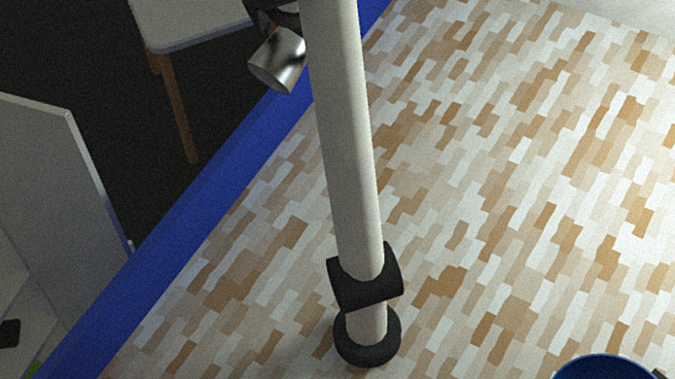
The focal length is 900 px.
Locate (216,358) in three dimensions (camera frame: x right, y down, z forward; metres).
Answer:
(-0.180, 0.251, 1.329)

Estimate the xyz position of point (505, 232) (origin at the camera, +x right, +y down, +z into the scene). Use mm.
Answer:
(268, 69, 1435)

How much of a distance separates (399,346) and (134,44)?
1787 mm

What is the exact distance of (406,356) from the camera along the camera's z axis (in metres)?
1.317

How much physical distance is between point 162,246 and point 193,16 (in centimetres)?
99.5

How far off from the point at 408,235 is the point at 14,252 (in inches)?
32.55

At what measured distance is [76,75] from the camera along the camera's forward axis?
2.730m

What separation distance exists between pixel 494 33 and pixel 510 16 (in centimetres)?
5.7

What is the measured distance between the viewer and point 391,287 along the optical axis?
3.819ft

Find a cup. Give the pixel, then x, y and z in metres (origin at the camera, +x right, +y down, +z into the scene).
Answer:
(279, 60), at (-0.077, -0.172, 1.195)

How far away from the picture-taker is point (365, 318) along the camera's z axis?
4.016 ft

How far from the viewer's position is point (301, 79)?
154.1 centimetres

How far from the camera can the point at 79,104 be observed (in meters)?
2.658

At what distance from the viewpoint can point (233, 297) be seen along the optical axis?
1388mm

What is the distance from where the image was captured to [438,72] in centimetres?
164.8
